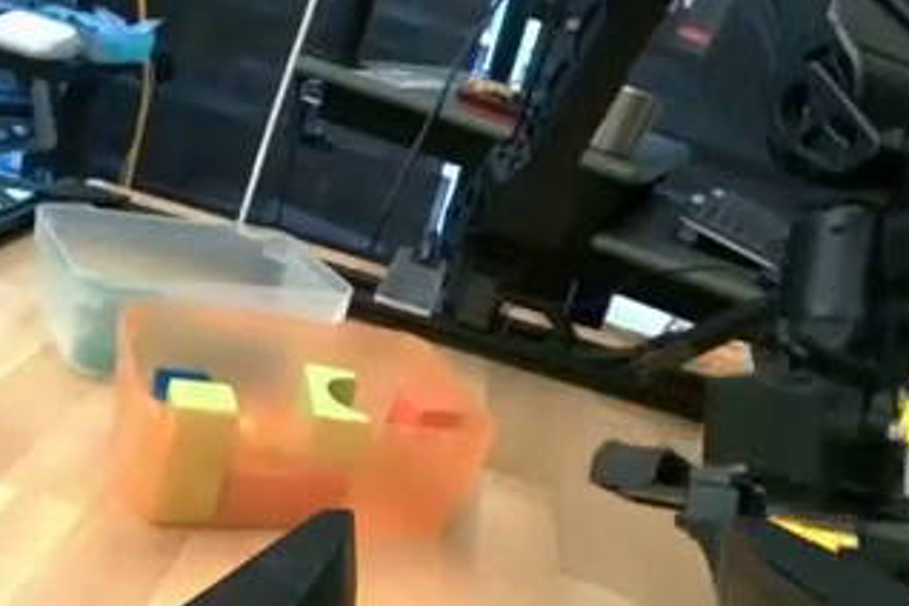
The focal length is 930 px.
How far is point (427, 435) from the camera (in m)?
0.469
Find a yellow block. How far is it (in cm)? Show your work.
Pixel: (204, 404)
Endpoints: (187, 521), (206, 382)
Size in the image = √((206 − 187)² + (521 − 382)²) = 140 px
Actual size ≈ 6.7 cm
Depth = focal length × actual size / size in the image = 930 × 6.7 / 140 = 44.5 cm
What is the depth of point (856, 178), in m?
0.369
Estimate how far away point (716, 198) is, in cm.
133.7
